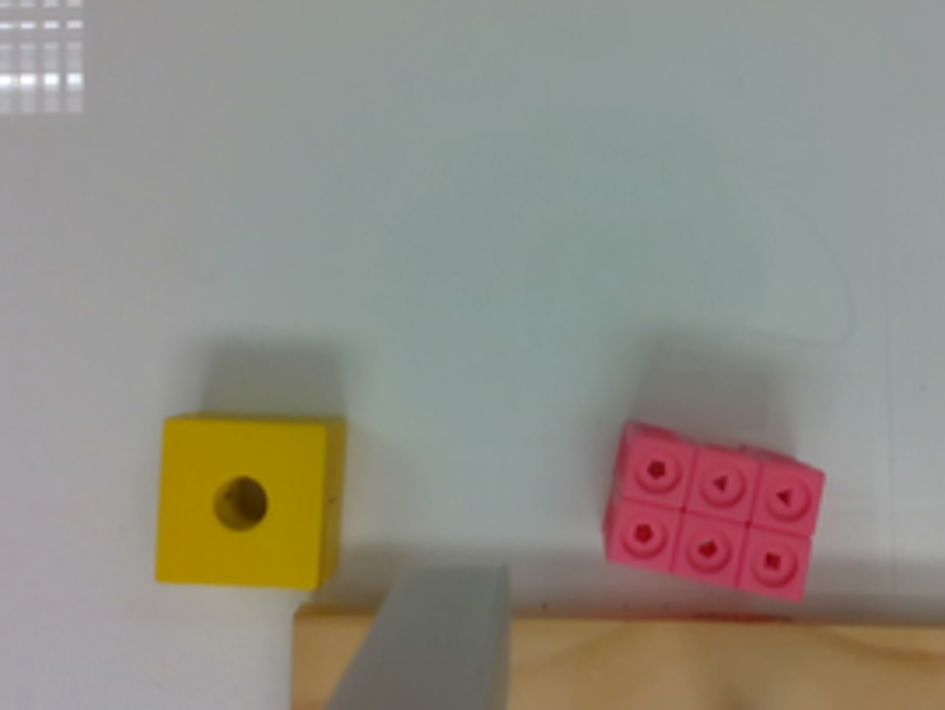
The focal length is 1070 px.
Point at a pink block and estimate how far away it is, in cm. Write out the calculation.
Location: (775, 557)
Opposite edges: (742, 558), (808, 569)
Span in pixels = √((808 - 742)² + (569 - 558)²) = 67 px
Physical span ≈ 1.9 cm
Distance from the camera = focal length · physical span / span in pixels = 1070 · 1.9 / 67 = 30.3 cm
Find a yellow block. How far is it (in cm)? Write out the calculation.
Location: (250, 491)
Opposite edges: (163, 497), (342, 505)
Span in pixels = √((342 - 163)² + (505 - 497)²) = 179 px
Physical span ≈ 5.3 cm
Distance from the camera = focal length · physical span / span in pixels = 1070 · 5.3 / 179 = 31.7 cm
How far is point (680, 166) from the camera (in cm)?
35.7
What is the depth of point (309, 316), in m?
0.356
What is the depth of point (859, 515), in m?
0.356
